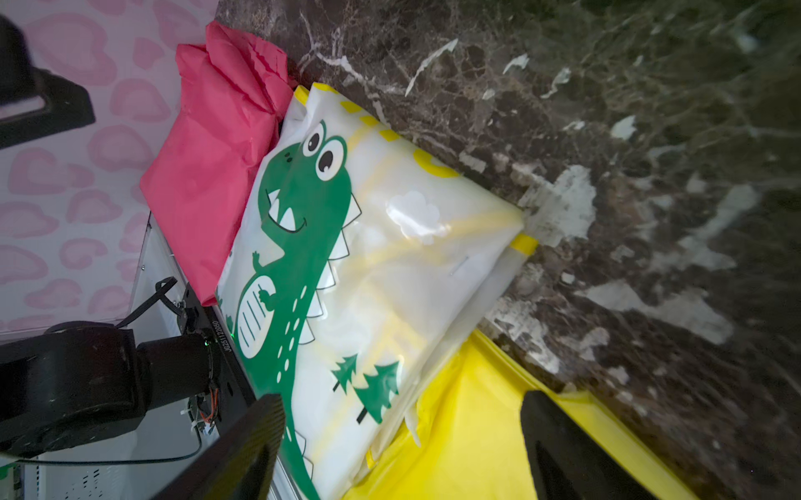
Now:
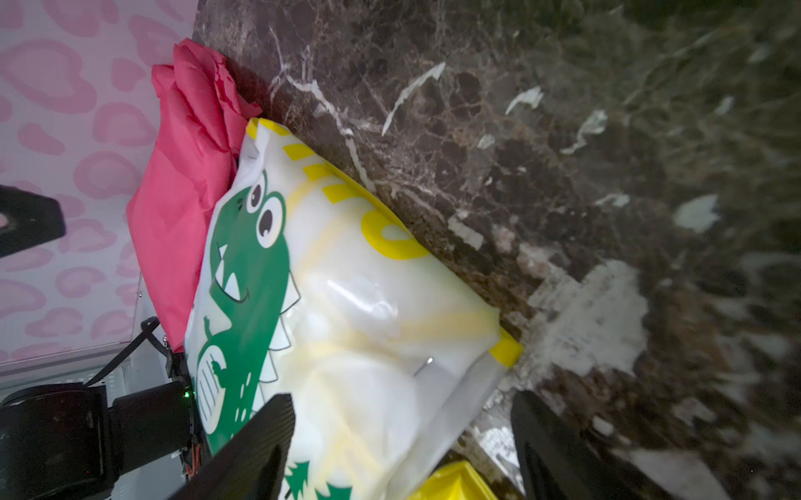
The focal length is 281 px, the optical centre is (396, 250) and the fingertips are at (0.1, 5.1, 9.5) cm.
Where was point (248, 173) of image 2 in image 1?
[294, 131]
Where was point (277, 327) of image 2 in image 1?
[337, 240]
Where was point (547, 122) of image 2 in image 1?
[531, 77]
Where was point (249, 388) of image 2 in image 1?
[304, 299]
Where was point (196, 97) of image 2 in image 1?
[236, 69]
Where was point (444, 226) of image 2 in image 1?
[456, 159]
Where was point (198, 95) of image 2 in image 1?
[238, 68]
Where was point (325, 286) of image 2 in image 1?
[383, 202]
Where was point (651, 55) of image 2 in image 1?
[597, 31]
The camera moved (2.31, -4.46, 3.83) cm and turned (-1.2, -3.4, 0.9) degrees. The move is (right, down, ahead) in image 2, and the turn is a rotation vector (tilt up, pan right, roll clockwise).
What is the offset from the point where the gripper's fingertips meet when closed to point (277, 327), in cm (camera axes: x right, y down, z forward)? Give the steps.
Match in image 1: (337, 240)
Lens distortion: small
Without the rotation = (337, 240) rotated by (1.2, 3.4, -0.9) degrees = (354, 235)
Disparity in y = 235 − 327 = -92 px
Pixels from centre = 235 − 250 = -15 px
Depth = (focal length × move down − pixels from centre × move ahead) / disparity = (281 × (-4.46) − (-15) × 3.83) / (-92) = (-1253.26 − (-57.45)) / (-92) = -1195.81 / (-92) = 13.0 cm
Right of the camera ≈ -5.5 cm
Down from the camera ≈ 3.3 cm
From the fingertips = (right, down, depth) − fingertips = (-5.5, 3.3, 13.0) − (0.1, 5.1, 9.5) = (-5.6, -1.8, 3.5) cm
Would closing now pinch that exact spot? no
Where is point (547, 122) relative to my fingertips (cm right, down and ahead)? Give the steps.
Match in image 1: (531, 77)
Lens distortion: small, but non-square pixels can throw off triangulation
Estimated depth ≈ 10.0 cm
Right of the camera ≈ 5.4 cm
Down from the camera ≈ -4.3 cm
From the fingertips = (right, down, depth) − fingertips = (5.4, -4.3, 10.0) − (0.1, 5.1, 9.5) = (5.3, -9.4, 0.5) cm
Would closing now pinch that exact spot? no
